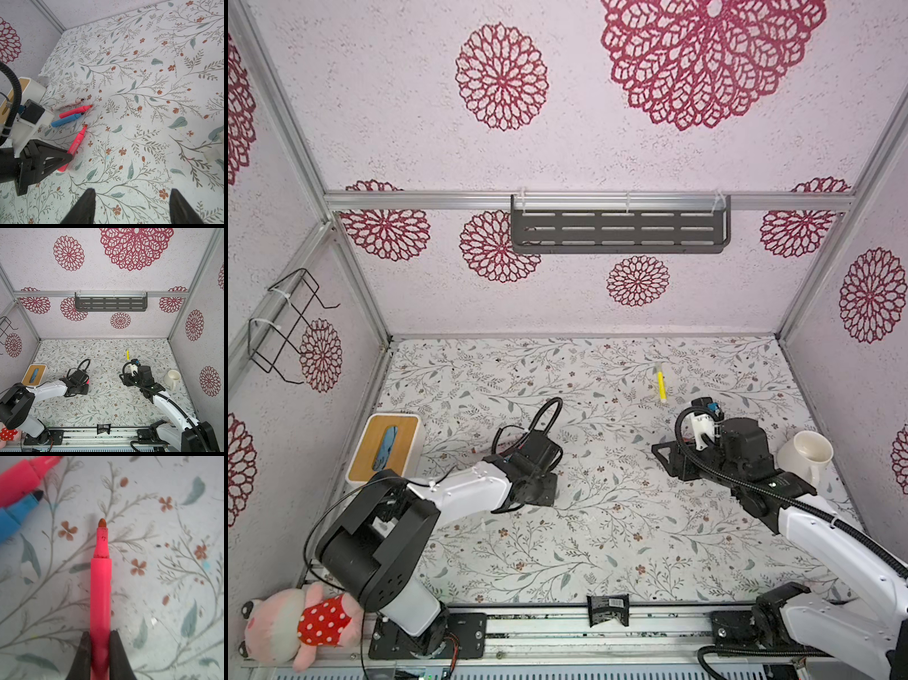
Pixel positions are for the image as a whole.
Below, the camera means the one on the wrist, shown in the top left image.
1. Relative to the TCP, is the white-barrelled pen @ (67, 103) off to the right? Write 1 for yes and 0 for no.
0
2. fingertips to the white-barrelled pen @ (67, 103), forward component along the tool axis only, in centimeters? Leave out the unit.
32.2
